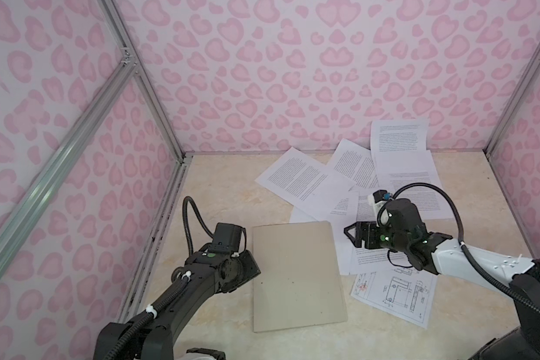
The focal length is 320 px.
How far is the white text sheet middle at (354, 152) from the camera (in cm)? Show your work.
Endpoints: (336, 148), (373, 156)
True size ~ 14.0 cm
Size in the image = sqrt((373 - 336)**2 + (156 - 148)**2) = 38 px
Depth = focal length * true size / size in the image = 320 * 14.0 / 38 = 117.9 cm
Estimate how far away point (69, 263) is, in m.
0.752
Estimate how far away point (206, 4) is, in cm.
87.0
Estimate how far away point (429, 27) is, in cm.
92.0
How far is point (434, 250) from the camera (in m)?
0.637
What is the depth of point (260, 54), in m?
0.974
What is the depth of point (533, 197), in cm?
103.5
